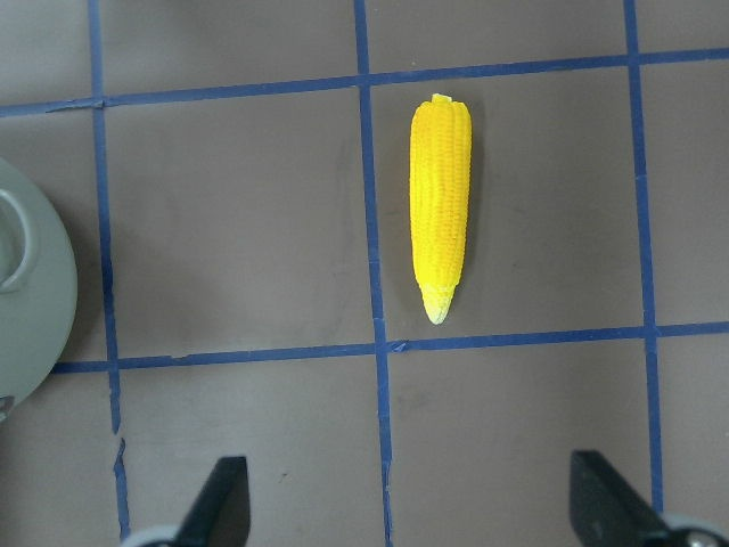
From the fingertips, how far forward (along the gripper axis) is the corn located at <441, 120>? 27.5 cm.
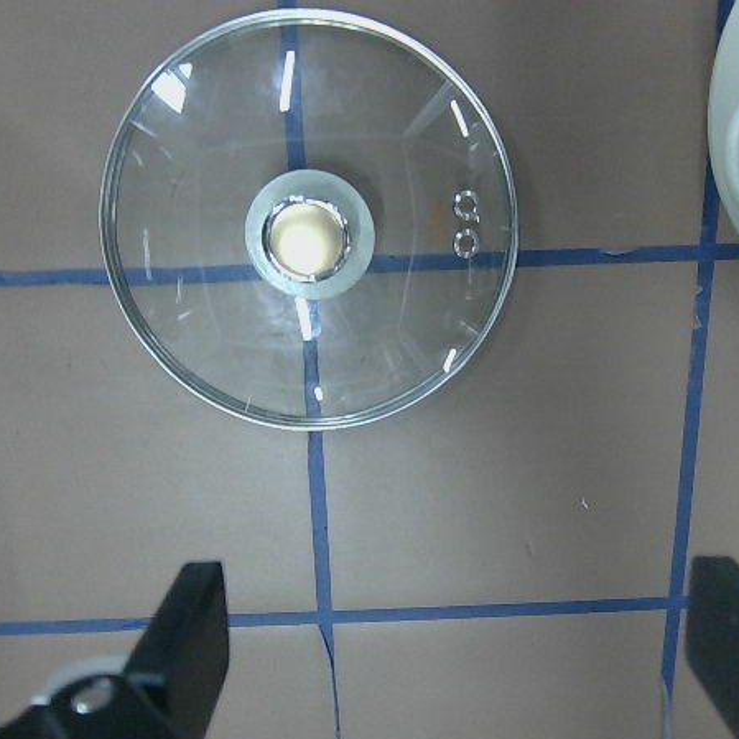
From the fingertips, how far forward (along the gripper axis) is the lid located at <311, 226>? 23.7 cm.
